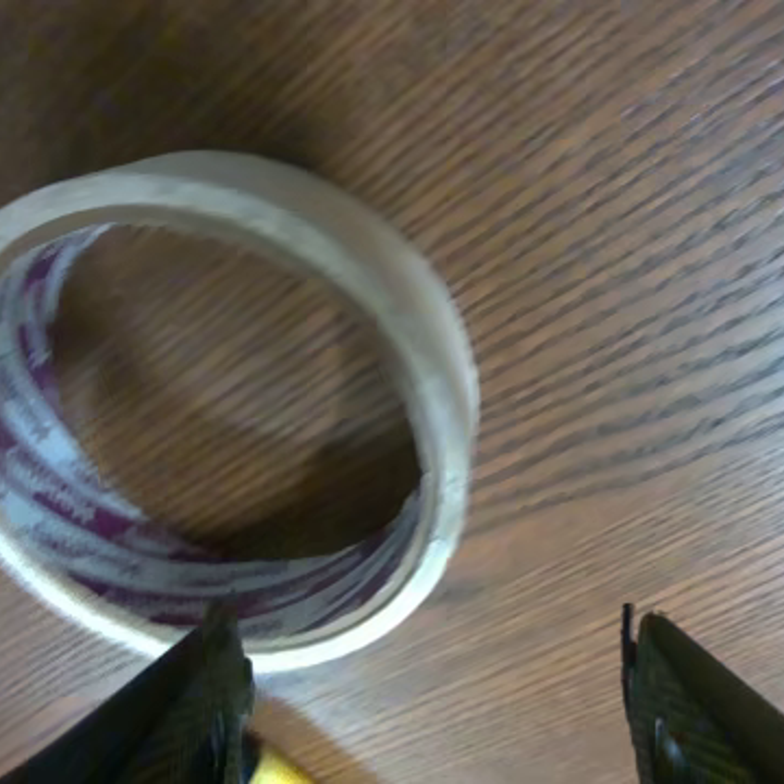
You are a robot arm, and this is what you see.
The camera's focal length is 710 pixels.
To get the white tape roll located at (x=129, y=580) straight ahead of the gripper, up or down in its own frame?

Move down.

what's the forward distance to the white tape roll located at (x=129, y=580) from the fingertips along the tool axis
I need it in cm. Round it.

Something like 4 cm.

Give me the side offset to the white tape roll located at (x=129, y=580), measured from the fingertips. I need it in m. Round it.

Looks like 0.06 m left.

